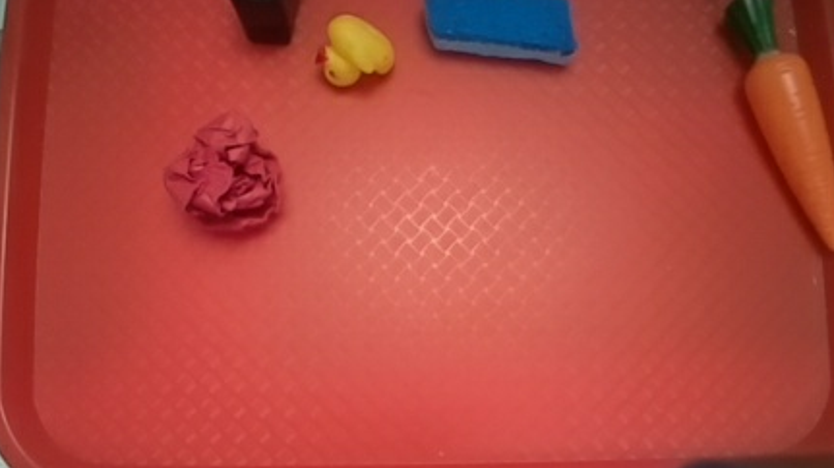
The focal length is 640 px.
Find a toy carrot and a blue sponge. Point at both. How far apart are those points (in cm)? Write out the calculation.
Toy carrot: at (792, 138), depth ~ 29.0 cm
Blue sponge: at (500, 22), depth ~ 28.8 cm
Offset in the image plane ~ 14.7 cm
Depth offset = 29.0 - 28.8 = 0.2 cm
Distance = sqrt(offset in the image plane**2 + depth offset**2) = sqrt(14.7**2 + 0.2**2) = 14.7 cm
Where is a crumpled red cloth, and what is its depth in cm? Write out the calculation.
Location: (223, 175)
Edges: (194, 135), (259, 226)
Size in pixels = sqrt((259 - 194)**2 + (226 - 135)**2) = 112 px
Actual size ~ 4.7 cm
Depth = focal length * actual size / size in pixels = 640 * 4.7 / 112 = 26.9 cm
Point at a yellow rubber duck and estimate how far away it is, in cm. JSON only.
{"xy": [357, 51], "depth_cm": 28.1}
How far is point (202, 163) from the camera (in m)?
0.258
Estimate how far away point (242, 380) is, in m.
0.290
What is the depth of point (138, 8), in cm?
30.7
